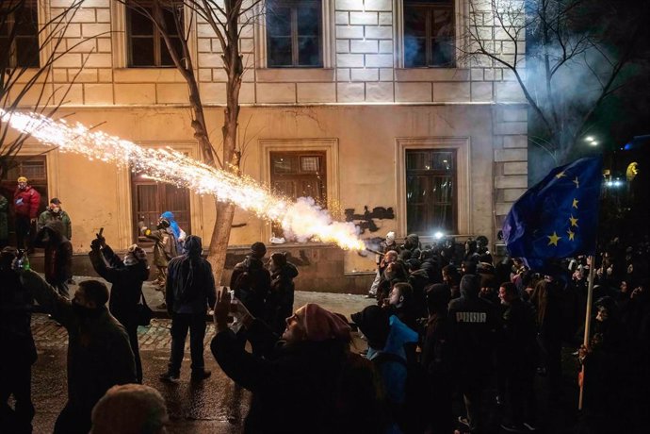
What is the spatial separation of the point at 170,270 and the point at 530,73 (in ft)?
40.5

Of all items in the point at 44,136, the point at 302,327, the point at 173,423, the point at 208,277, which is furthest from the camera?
the point at 44,136

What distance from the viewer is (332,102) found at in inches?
607

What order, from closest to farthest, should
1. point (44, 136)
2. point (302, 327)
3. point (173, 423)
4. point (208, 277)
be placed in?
point (302, 327) < point (173, 423) < point (208, 277) < point (44, 136)

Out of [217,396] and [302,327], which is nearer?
[302,327]

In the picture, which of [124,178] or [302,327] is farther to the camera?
[124,178]

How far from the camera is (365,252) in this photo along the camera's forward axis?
15.4 metres

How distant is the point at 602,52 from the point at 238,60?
10.6 m

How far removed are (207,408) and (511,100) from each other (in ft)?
41.2

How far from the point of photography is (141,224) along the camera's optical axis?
14305 millimetres

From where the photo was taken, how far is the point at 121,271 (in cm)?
701

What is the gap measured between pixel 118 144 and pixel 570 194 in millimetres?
11571

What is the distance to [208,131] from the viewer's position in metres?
15.0

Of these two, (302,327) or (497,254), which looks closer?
(302,327)

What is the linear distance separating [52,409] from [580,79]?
15761 mm

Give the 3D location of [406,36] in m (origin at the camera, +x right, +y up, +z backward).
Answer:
(2.20, 4.88, -15.96)

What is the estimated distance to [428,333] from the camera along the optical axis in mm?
5887

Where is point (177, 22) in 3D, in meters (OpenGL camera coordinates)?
(-2.93, 3.86, -11.72)

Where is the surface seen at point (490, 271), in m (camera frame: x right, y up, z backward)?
(2.35, -0.77, -8.41)

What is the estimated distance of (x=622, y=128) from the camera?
80.6 ft

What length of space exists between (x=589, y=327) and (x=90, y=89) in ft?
42.3

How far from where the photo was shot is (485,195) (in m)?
16.3

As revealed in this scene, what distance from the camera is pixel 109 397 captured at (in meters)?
2.67
